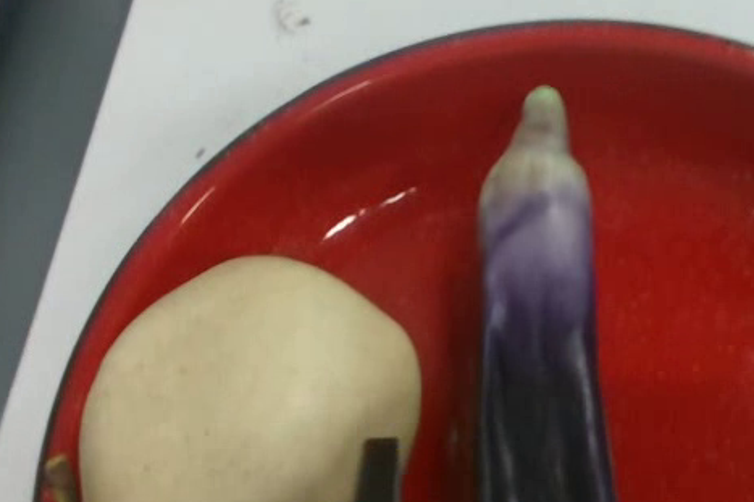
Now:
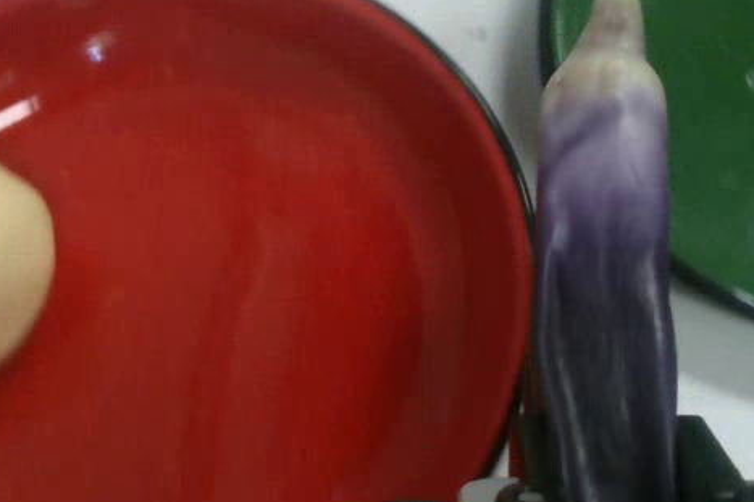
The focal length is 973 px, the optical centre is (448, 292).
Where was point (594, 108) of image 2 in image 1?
moved
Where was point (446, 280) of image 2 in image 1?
out of view
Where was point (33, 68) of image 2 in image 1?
[366, 172]
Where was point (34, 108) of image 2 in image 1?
[366, 219]
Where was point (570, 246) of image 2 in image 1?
moved
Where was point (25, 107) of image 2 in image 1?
[355, 218]
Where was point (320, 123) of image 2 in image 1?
[724, 227]
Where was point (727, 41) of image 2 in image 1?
out of view
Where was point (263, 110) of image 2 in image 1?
[648, 213]
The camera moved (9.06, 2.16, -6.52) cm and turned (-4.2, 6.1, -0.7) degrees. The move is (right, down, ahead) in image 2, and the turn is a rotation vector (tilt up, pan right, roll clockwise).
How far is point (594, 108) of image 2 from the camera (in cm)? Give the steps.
Same point in image 1: it moved, so can't triangulate
Estimated depth ~ 16.0 cm
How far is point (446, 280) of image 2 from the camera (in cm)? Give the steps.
Same point in image 1: out of view, so can't triangulate
Estimated depth ~ 31.3 cm
